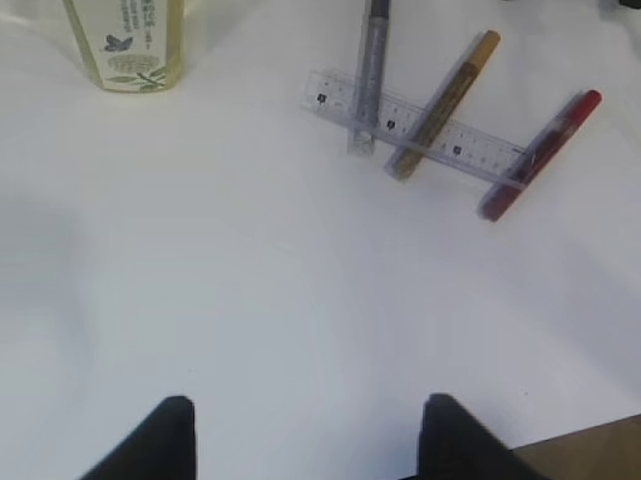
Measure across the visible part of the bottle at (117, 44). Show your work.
Physical span ~ 5.8 cm
Edge pixels: (77, 44), (182, 44)
Span in the image = 182 - 77 = 105 px
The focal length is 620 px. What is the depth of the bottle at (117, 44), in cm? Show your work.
Depth = focal length * physical span / span in the image = 620 * 5.8 / 105 = 34.2 cm
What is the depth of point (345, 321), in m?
0.413
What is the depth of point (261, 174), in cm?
41.2
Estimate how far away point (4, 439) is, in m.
0.367
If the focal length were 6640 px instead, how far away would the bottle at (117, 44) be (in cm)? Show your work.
Depth = focal length * physical span / span in the image = 6640 * 5.8 / 105 = 366.8 cm
